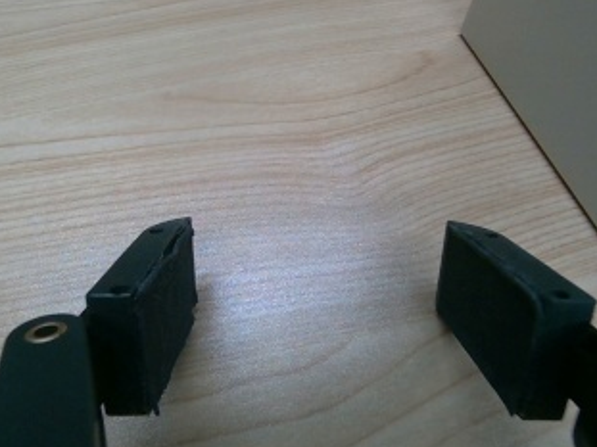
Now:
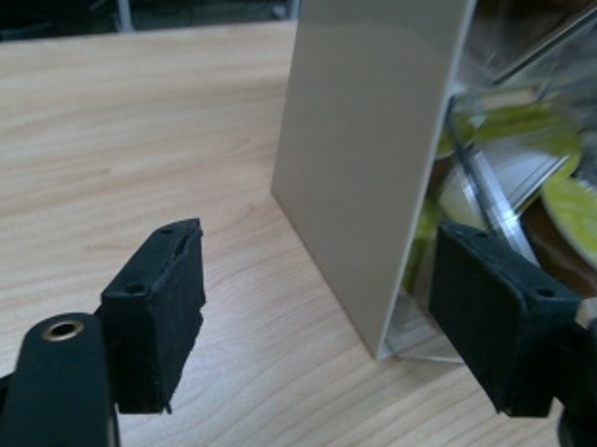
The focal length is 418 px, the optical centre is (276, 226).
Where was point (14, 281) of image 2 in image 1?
[58, 133]
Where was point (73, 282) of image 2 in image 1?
[140, 144]
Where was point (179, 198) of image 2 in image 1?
[309, 37]
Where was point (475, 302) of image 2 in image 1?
on the gripper
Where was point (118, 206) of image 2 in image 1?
[216, 42]
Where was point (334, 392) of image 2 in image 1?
hidden
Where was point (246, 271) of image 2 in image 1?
[416, 155]
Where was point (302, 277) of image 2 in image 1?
[517, 176]
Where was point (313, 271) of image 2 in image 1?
[538, 168]
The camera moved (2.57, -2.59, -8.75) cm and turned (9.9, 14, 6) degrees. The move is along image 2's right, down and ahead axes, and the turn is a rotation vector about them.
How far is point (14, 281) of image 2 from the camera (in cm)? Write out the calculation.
Match in image 1: (58, 133)
Lens distortion: small
With the camera's turn undone = (58, 133) rotated by (-9.9, -14, -6) degrees = (-94, 230)
Parallax in x = -94 - 14 = -108 px
Pixels from centre = -94 - 276 = -370 px
Depth = (focal length × move right - pixels from centre × move ahead) / parallax = (418 × 2.57 - (-370) × (-8.75)) / (-108) = (1074.26 - 3237.5) / (-108) = -2163.24 / (-108) = 20.0 cm
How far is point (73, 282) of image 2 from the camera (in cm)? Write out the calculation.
Match in image 1: (140, 144)
Lens distortion: small
With the camera's turn undone = (140, 144) rotated by (-9.9, -14, -6) degrees = (13, 234)
Parallax in x = 13 - 73 = -60 px
Pixels from centre = 13 - 276 = -263 px
Depth = (focal length × move right - pixels from centre × move ahead) / parallax = (418 × 2.57 - (-263) × (-8.75)) / (-60) = (1074.26 - 2301.25) / (-60) = -1226.99 / (-60) = 20.4 cm
